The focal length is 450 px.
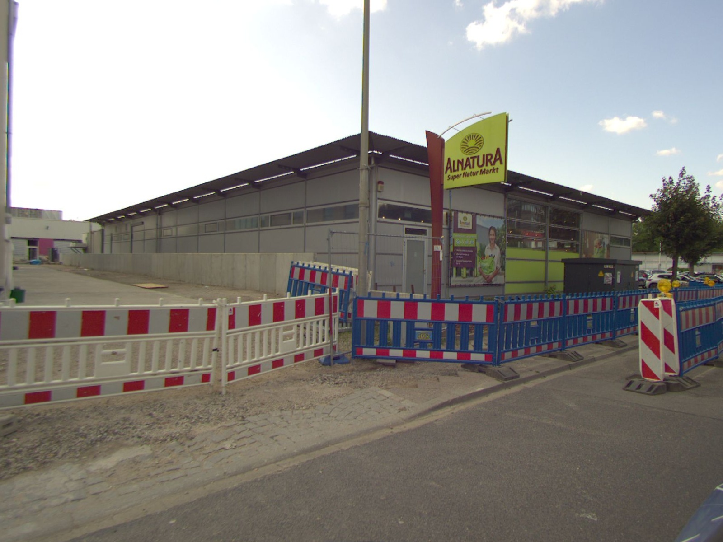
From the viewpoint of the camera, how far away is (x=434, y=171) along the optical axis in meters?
13.0

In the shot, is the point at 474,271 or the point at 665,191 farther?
the point at 665,191

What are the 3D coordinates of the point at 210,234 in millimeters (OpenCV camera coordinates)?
(-8158, -1920, 24396)

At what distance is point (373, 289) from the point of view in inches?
398

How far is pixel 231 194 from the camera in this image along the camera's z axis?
2229 centimetres

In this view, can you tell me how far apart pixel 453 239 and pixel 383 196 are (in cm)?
372

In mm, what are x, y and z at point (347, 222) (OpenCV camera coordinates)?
(-478, -1591, 15206)

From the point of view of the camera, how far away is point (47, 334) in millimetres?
4223

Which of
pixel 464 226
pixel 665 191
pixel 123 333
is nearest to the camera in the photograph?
pixel 123 333

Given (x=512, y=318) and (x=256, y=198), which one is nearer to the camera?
(x=512, y=318)

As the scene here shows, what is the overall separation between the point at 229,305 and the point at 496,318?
642 cm

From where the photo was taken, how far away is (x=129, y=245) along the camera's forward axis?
3721 centimetres

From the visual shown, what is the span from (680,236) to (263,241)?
74.0ft

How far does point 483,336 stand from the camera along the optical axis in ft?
31.9

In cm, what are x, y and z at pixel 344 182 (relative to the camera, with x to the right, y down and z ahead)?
(-57, -291, 1526)

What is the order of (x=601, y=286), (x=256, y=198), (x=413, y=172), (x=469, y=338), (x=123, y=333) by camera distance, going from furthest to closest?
(x=256, y=198), (x=601, y=286), (x=413, y=172), (x=469, y=338), (x=123, y=333)

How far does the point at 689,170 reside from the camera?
23.7 m

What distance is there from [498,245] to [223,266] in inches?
432

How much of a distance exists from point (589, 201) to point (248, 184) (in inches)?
688

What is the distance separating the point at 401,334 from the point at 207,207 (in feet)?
65.3

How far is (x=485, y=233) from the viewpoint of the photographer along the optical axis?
58.8 feet

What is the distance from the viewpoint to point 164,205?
29.6 meters
